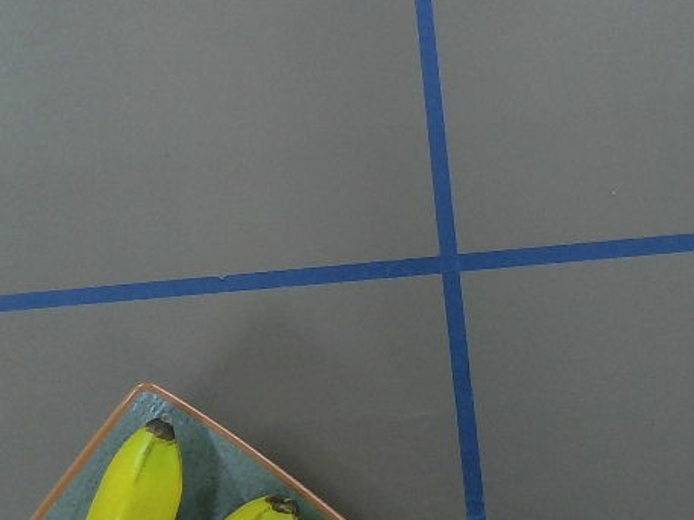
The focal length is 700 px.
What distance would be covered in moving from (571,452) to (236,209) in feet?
0.769

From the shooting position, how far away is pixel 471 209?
41.0cm

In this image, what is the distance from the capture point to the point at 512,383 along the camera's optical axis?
0.394m

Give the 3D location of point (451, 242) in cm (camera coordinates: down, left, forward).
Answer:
(-1.0, -6.1, 40.8)

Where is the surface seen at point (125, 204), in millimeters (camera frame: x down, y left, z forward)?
(-34, 136, 431)

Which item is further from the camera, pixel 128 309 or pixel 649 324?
pixel 128 309

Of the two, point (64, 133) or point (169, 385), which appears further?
point (64, 133)

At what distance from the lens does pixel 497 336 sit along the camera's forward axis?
15.68 inches

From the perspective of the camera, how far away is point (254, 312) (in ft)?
1.357

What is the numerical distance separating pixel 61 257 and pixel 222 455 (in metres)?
0.170

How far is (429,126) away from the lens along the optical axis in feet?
1.375

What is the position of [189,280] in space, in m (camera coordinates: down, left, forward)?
(0.012, 0.094, 0.420)

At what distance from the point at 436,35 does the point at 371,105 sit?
0.059 meters

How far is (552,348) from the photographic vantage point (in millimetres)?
394

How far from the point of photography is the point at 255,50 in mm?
437

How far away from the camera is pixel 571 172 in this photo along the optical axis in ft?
1.336

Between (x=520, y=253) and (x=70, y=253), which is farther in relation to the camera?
(x=70, y=253)

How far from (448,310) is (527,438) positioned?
81mm

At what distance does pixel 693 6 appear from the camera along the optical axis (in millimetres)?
414

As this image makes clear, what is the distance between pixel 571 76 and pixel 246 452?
28.0 cm

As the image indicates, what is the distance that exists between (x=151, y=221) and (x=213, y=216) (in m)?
0.039
